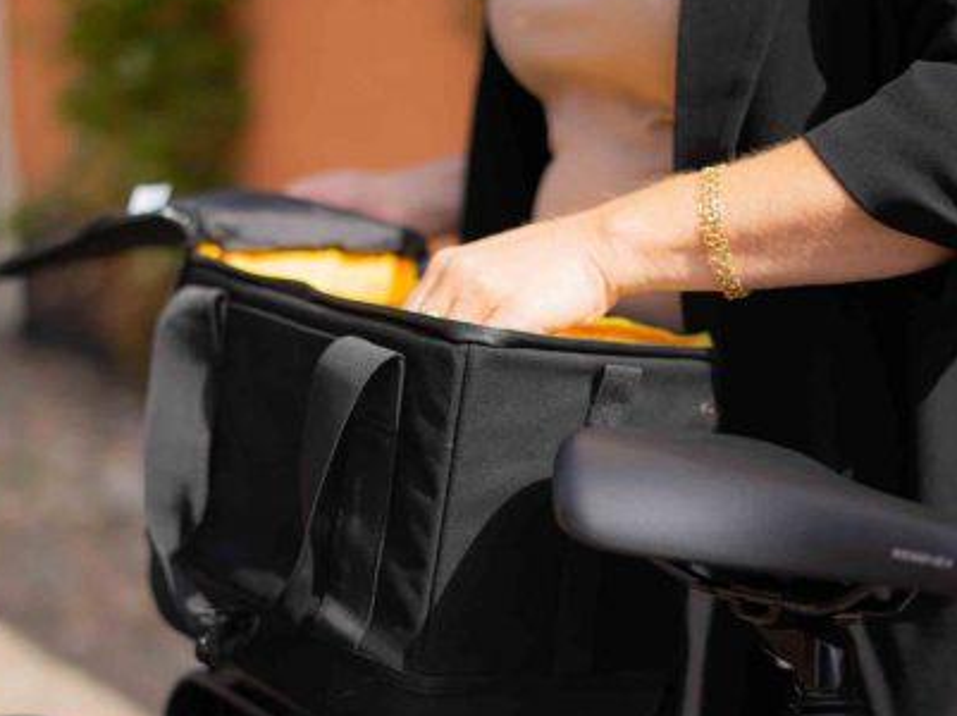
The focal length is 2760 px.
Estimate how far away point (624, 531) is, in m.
1.290
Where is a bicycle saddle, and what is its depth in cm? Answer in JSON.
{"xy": [779, 521], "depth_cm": 129.0}
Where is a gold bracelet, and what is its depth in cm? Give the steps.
Position in the image: (717, 232)
Opposite edges: (705, 168), (731, 299)
Apparent span = √((731 - 705)² + (299 - 168)²) = 134 px
Physical span ≈ 6.9 cm
Distance from the camera = focal length · physical span / apparent span = 2760 · 6.9 / 134 = 142.1 cm
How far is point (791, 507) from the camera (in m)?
1.290
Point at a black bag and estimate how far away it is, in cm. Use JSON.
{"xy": [394, 504], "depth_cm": 144.5}
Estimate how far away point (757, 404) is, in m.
1.537
